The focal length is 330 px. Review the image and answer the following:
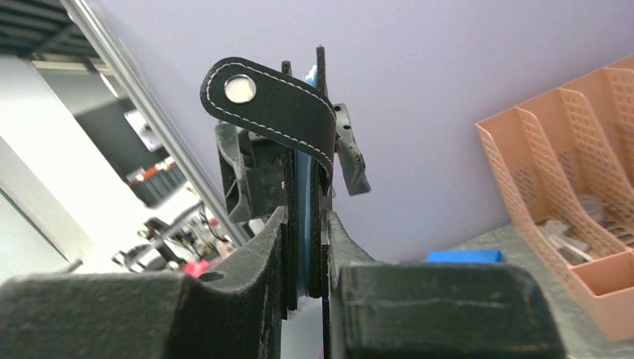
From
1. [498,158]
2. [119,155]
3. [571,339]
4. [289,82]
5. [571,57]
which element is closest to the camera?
[289,82]

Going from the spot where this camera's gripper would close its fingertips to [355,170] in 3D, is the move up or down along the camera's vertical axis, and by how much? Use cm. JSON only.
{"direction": "up", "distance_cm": 2.5}

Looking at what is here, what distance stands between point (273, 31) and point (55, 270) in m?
3.108

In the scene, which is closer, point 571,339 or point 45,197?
point 571,339

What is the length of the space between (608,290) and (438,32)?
543mm

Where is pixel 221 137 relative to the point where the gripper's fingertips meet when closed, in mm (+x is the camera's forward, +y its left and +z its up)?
(168, 93, 58)

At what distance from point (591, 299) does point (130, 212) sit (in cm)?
365.8

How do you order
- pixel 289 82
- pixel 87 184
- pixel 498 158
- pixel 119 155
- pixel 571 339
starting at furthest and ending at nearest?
pixel 87 184
pixel 119 155
pixel 498 158
pixel 571 339
pixel 289 82

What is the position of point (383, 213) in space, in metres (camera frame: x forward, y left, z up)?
(0.807, -0.150, -0.088)

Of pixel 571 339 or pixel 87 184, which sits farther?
pixel 87 184

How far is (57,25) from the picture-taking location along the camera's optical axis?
3159 millimetres

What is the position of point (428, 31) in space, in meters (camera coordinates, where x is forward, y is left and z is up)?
(0.670, -0.220, 0.305)

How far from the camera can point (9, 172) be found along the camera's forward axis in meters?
2.643

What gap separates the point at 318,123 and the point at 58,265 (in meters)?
3.520

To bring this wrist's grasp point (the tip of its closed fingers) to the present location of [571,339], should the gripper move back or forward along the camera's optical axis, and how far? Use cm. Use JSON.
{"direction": "forward", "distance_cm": 33.8}

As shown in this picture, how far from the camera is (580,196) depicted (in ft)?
2.162

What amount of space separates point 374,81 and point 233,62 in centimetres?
64.7

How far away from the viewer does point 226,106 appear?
10.0 centimetres

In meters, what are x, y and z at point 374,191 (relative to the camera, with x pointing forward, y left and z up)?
(0.790, -0.127, -0.034)

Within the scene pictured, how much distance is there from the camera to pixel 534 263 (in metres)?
0.639

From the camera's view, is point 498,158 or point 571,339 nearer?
point 571,339

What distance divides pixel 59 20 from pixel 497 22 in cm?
402.1

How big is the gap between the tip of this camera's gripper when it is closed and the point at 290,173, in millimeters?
34

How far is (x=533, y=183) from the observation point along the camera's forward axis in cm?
69.1

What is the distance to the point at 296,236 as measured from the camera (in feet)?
0.356

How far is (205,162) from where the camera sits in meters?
0.786

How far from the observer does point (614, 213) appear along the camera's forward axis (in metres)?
0.616
